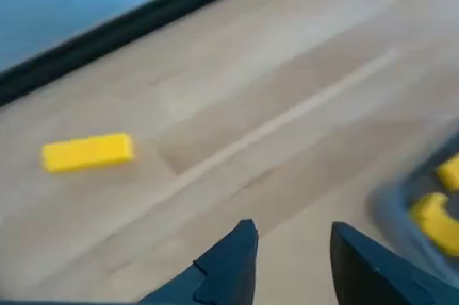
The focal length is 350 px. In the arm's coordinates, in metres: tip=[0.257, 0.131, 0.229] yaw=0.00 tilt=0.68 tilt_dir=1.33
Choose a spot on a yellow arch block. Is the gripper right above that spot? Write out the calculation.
Yellow arch block: pixel (458, 238)
Where the gripper would land: (226, 273)
Error right in the image ~ 0.228 m
Error up in the image ~ 0.034 m
Image right, in the arm's axes = (cos(yaw), sin(yaw)) = (cos(0.00), sin(0.00)) = (1.000, 0.000)
Image up, in the arm's axes = (-sin(yaw), cos(yaw)) = (0.000, 1.000)
Move = error right * image right + error up * image up = 0.228 * (1.000, 0.000) + 0.034 * (0.000, 1.000) = (0.228, 0.034) m
Goal = tip + move = (0.257, 0.131) + (0.228, 0.034) = (0.485, 0.165) m
Length of the move = sqrt(0.228**2 + 0.034**2) = 0.231 m
Lined up (within 0.02 m)? 0.231 >= 0.02, so no
